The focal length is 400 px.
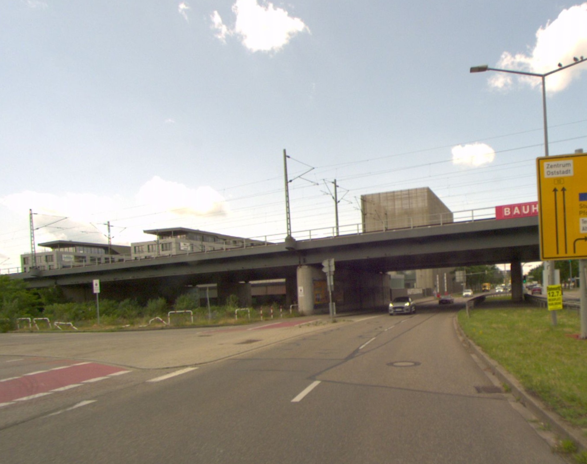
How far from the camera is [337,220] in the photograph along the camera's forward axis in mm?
47848

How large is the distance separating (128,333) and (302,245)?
51.8ft

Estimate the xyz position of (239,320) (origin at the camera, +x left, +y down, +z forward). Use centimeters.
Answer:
(371, 654, 3076)

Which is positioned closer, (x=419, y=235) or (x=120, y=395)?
(x=120, y=395)

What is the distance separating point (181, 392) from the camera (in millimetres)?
7792

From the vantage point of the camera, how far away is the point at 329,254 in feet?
126

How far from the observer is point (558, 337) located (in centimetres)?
1104

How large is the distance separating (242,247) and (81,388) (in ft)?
115

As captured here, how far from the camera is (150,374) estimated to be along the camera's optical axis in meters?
9.99

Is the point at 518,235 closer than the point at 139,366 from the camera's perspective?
No

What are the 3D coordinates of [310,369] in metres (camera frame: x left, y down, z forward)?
(-0.41, 3.17, 9.21)

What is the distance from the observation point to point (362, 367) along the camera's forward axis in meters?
8.99

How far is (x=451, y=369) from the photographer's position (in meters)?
8.07

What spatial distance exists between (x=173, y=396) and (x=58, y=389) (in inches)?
118

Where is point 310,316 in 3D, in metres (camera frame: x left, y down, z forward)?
(-1.64, 7.47, 35.83)

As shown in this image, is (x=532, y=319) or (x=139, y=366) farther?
(x=532, y=319)

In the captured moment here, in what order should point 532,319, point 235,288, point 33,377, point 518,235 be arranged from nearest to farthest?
1. point 33,377
2. point 532,319
3. point 518,235
4. point 235,288

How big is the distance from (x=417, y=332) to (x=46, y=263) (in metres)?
59.9

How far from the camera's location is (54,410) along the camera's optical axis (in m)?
7.18

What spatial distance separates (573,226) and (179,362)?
11.8 meters

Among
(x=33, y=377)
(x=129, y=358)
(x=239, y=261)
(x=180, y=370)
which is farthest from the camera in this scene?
(x=239, y=261)

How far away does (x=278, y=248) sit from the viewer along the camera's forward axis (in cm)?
3942

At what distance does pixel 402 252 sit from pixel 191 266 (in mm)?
25278
